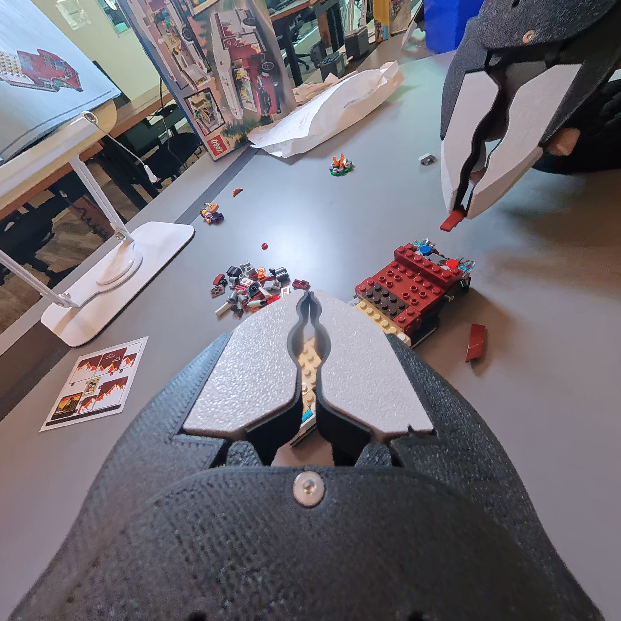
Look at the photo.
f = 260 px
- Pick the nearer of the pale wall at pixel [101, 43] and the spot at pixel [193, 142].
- The spot at pixel [193, 142].
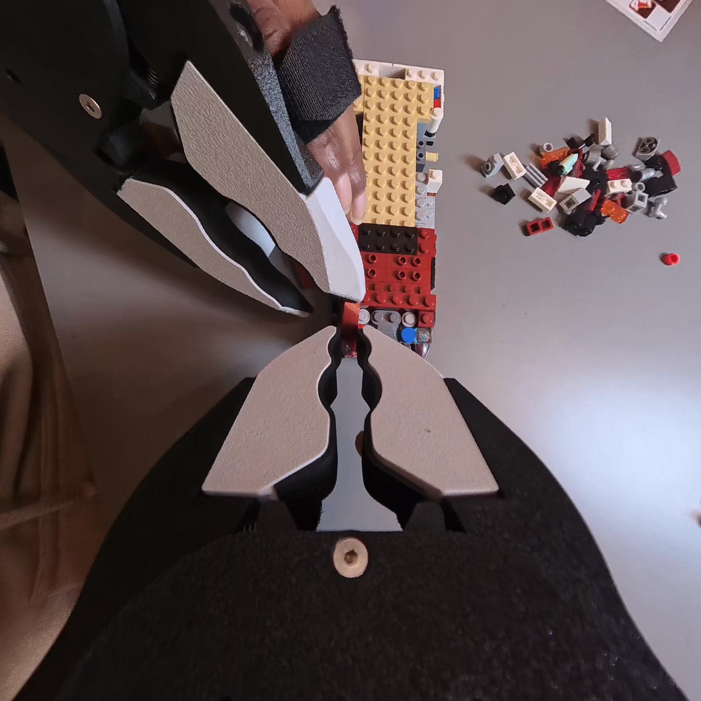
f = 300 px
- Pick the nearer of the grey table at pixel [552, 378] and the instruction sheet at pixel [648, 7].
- The grey table.
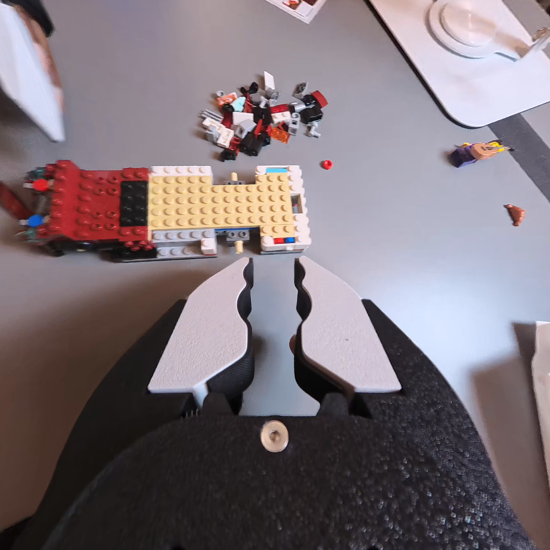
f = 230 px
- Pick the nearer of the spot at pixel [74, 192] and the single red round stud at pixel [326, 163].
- The spot at pixel [74, 192].
